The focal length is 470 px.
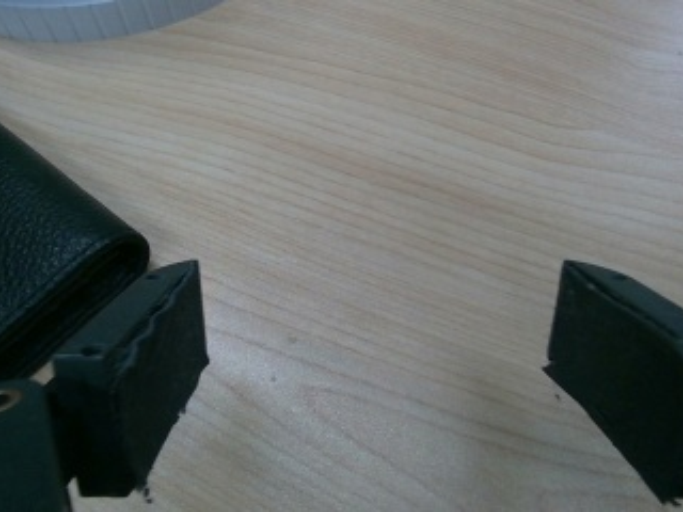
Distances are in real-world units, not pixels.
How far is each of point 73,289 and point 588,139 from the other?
0.173 m

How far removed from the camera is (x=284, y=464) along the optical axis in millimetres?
109

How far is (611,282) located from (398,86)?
12.6cm

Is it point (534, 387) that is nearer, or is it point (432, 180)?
point (534, 387)

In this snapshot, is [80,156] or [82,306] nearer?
[82,306]

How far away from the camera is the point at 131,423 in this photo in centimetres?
6.3

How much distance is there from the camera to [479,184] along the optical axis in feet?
0.510

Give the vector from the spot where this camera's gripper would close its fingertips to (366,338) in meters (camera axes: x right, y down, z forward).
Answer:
(-0.001, 0.016, 0.014)

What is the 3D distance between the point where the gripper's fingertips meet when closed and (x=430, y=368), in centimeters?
2.9

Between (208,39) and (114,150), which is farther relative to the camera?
(208,39)

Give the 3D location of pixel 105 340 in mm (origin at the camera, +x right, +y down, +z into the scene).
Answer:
(-32, 12, 63)

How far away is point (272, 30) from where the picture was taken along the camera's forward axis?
20.1 cm

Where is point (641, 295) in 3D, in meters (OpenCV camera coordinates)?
(0.050, 0.007, 0.077)

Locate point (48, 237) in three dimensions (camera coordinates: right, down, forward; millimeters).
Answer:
(-76, -5, 119)

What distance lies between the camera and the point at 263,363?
12.2 cm

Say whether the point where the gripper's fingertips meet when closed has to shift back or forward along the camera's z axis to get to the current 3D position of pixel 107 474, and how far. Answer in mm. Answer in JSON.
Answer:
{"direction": "back", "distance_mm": 49}

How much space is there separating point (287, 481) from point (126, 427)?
5.6 centimetres

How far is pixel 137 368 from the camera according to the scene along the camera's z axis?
0.211 feet

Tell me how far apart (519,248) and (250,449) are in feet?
0.314

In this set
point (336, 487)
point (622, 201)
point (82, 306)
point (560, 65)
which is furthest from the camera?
point (560, 65)

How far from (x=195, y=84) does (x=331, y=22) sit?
0.226 ft

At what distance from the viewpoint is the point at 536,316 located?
130 millimetres

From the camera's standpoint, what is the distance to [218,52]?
0.634ft

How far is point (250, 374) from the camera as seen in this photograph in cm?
12.1

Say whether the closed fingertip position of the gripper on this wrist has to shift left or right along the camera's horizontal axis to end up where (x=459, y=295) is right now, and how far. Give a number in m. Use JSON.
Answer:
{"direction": "right", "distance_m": 0.026}

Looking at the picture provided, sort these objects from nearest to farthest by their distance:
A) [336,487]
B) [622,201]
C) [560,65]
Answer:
[336,487]
[622,201]
[560,65]

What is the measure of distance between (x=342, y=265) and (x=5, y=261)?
0.291ft
